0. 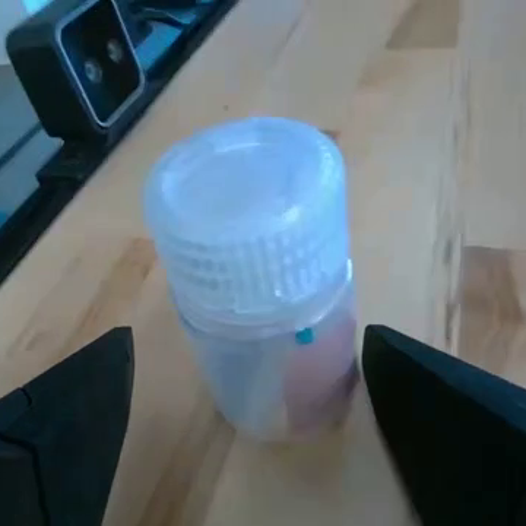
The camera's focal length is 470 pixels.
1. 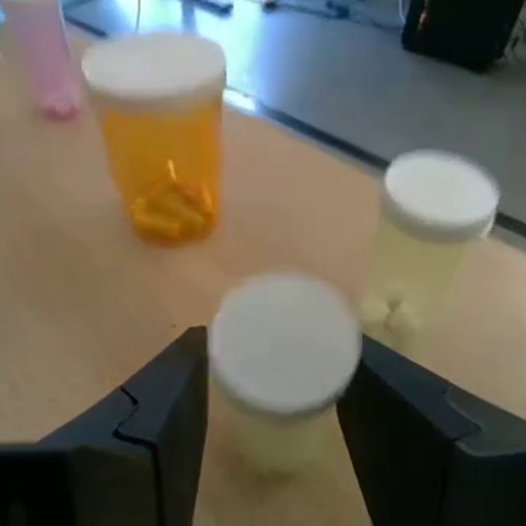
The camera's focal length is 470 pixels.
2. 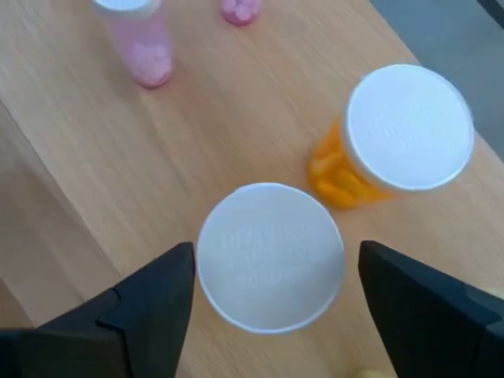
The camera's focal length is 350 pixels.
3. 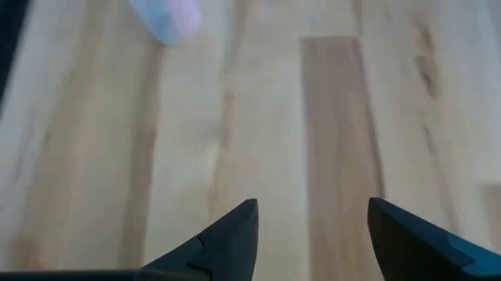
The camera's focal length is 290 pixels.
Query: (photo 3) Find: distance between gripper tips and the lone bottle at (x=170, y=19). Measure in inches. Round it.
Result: 6 in
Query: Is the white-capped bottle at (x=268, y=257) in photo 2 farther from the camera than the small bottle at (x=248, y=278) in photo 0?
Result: yes
